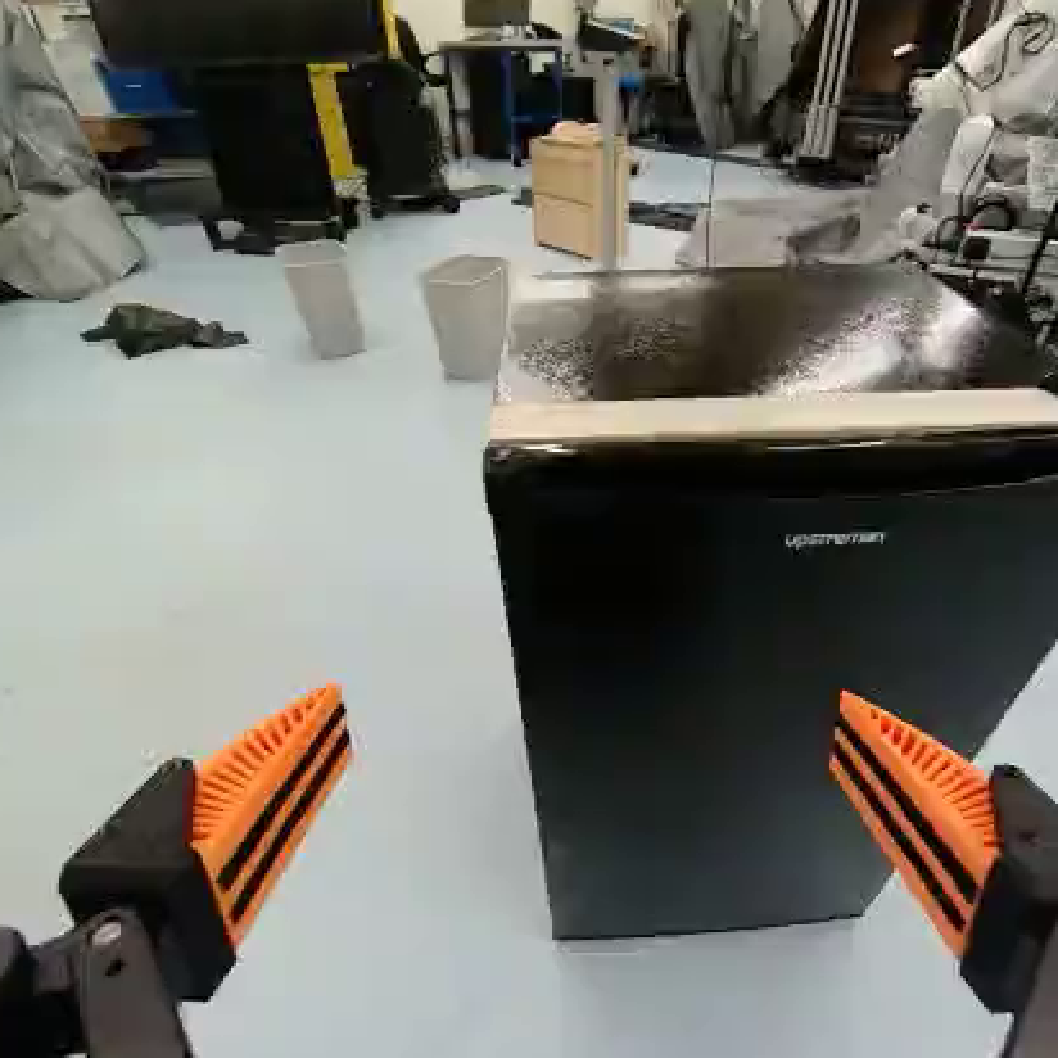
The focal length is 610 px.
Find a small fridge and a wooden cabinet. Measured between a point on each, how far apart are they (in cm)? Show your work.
Small fridge: pixel (802, 671), depth: about 52.2 cm
Wooden cabinet: pixel (579, 191), depth: about 319.2 cm
Offset in the image plane: about 207.1 cm
Depth offset = 319.2 - 52.2 = 267.0 cm
Total distance = sqrt(offset in the image plane^2 + depth offset^2) = sqrt(207.1^2 + 267.0^2) = 337.9 cm
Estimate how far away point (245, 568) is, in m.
1.493
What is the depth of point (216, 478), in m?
1.813
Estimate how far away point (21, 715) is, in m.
1.163
